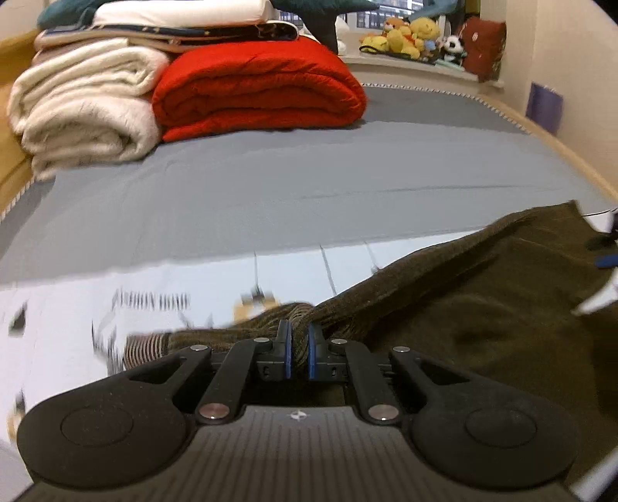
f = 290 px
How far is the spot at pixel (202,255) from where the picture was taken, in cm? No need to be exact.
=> ~42 cm
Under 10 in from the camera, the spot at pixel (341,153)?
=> No
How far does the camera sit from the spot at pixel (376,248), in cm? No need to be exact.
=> ~41 cm
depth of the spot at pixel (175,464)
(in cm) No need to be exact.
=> ~4 cm
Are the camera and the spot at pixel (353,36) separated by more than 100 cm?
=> Yes
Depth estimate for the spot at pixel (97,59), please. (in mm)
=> ~514 mm
